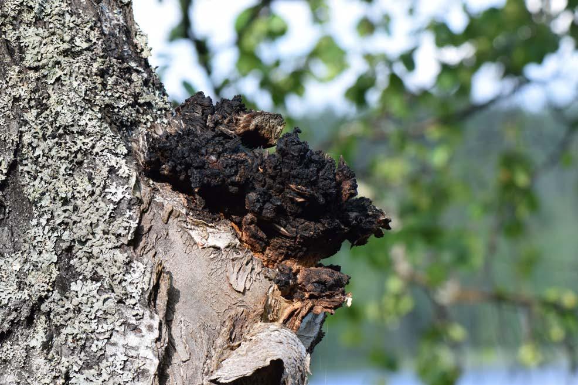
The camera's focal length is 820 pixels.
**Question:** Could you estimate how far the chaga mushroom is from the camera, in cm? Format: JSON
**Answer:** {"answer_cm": 71.9}

